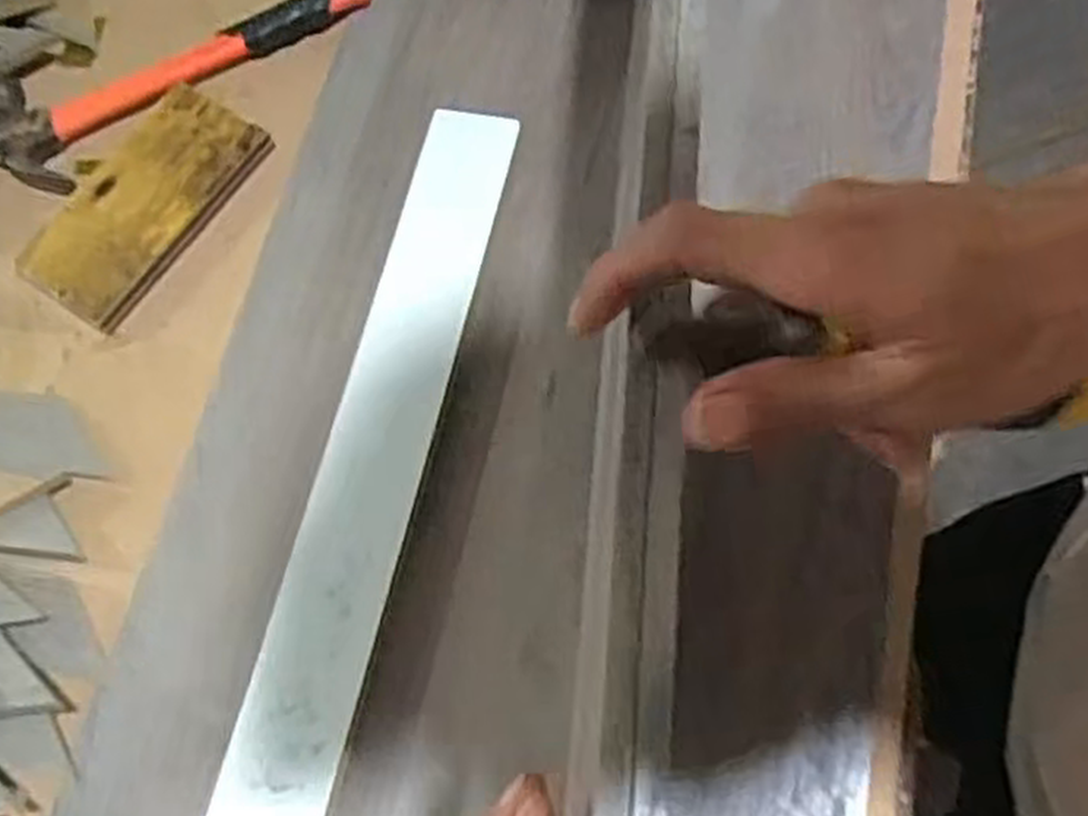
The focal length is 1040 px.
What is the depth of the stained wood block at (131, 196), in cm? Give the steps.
Edges: (227, 107), (58, 304)
Physical size: about 15.6 cm
Size in pixels = sqrt((227 - 58)^2 + (304 - 107)^2) = 260 px
Depth = focal length * physical size / size in pixels = 1040 * 15.6 / 260 = 62.4 cm
